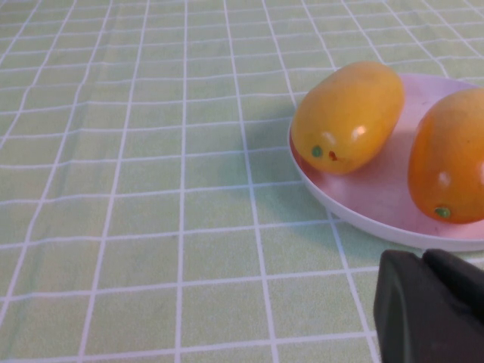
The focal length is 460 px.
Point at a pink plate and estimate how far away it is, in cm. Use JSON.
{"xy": [378, 193], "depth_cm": 30.1}
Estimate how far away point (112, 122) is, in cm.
38.1
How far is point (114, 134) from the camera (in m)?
0.37
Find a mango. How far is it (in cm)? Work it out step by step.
Pixel: (348, 115)
Edges: (311, 91), (386, 141)
Size in the image = sqrt((386 - 311)**2 + (141 - 91)**2) = 90 px
Physical size ~ 5.7 cm
Depth = focal length * physical size / size in the image = 460 * 5.7 / 90 = 29.1 cm
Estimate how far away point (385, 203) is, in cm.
29.4
